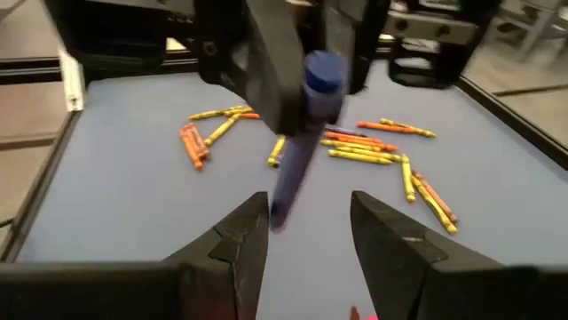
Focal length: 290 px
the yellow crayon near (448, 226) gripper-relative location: right by 7.4 in, then down by 5.5 in, then forward by 7.7 in
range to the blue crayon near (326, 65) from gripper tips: 2.5 in
